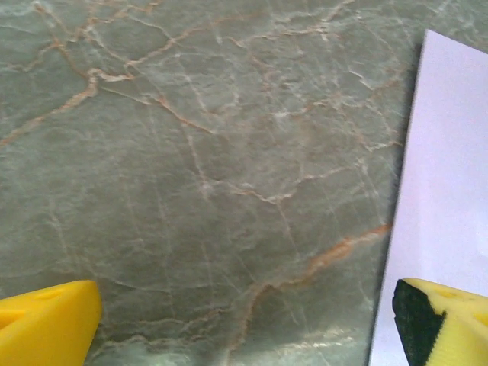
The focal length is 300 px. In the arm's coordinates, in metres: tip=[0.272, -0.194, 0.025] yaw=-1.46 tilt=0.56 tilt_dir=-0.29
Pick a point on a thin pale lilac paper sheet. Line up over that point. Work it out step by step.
Thin pale lilac paper sheet: at (439, 236)
Going straight down, the gripper lands at: (234, 281)
Offset right in the image ≈ 0.088 m
Offset up in the image ≈ 0.013 m
Image right, in the arm's axes = (cos(yaw), sin(yaw)) = (cos(-1.46), sin(-1.46)) = (0.111, -0.994)
Image up, in the arm's axes = (-sin(yaw), cos(yaw)) = (0.994, 0.111)
Move = offset right × image right + offset up × image up = 0.088 × (0.111, -0.994) + 0.013 × (0.994, 0.111) = (0.023, -0.086) m
Target = tip + move = (0.272, -0.194) + (0.023, -0.086) = (0.295, -0.280) m
Distance to move = √(0.023² + (-0.086)²) = 0.089 m
Lined up already (within 0.02 m)? 0.089 ≥ 0.02, so no
